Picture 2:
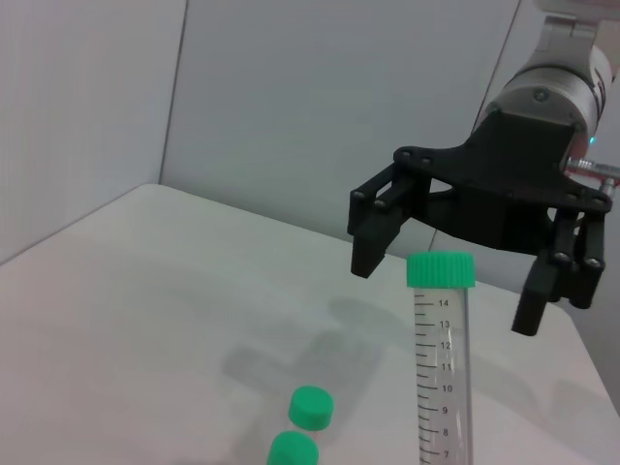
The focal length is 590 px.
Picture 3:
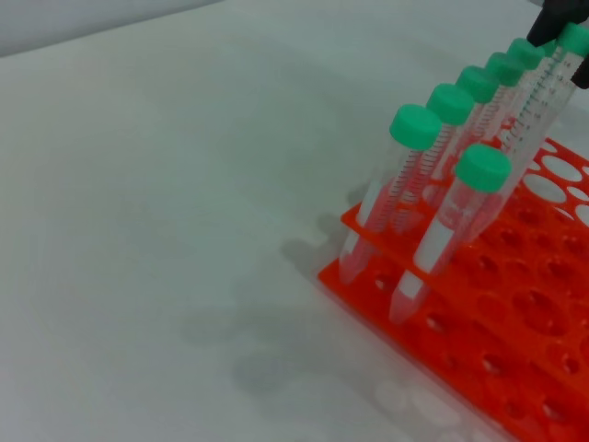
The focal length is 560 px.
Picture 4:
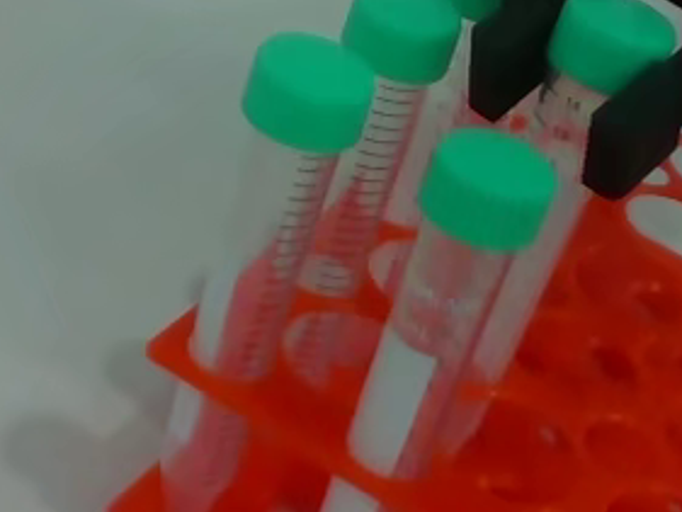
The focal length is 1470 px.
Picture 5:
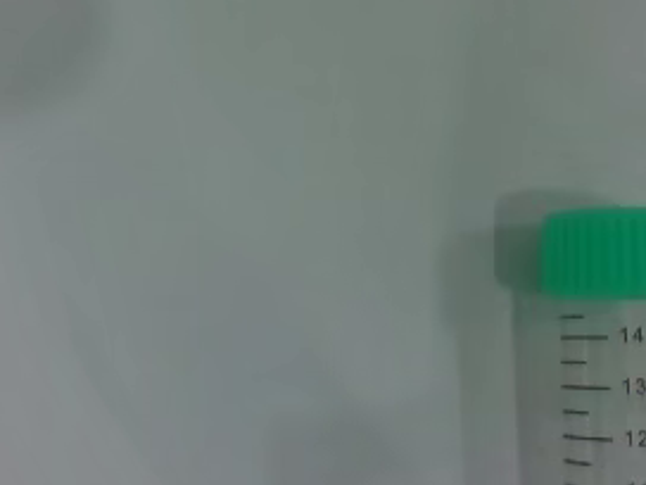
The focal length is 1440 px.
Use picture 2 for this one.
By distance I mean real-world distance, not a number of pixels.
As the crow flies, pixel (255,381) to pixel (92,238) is 249 millimeters.
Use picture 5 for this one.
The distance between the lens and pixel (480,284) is 185 millimeters.
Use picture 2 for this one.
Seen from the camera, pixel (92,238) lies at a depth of 602 millimeters.
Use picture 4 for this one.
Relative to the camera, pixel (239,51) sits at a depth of 477 millimeters.
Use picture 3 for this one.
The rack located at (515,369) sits 298 millimeters from the camera.
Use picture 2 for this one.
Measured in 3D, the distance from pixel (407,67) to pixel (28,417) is 539 millimeters.
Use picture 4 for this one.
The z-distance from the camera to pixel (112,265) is 375 millimeters.
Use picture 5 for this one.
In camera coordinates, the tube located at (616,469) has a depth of 184 millimeters.
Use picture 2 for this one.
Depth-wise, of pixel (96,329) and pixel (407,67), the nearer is pixel (96,329).
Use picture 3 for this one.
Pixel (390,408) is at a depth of 273 millimeters.
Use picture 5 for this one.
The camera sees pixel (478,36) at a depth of 188 millimeters.
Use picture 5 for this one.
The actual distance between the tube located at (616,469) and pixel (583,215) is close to 33 millimeters.
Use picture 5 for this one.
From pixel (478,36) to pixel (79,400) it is 70 millimeters.
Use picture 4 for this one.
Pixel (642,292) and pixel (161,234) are 126 millimeters apart.
